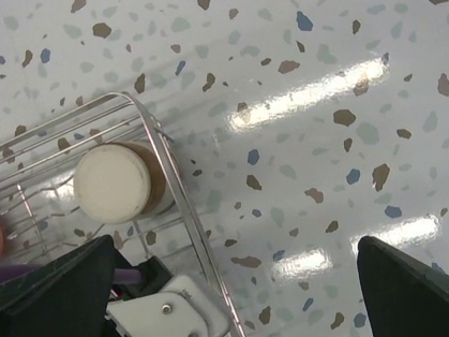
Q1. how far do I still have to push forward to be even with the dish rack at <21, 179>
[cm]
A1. Close to 23.7 centimeters.

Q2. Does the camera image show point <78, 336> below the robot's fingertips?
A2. Yes.

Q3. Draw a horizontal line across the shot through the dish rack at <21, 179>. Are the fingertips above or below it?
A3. The fingertips appear below the dish rack at <21, 179> in the shot.

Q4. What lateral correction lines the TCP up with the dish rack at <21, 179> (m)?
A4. Roughly 0.245 meters left for the dish rack at <21, 179>.

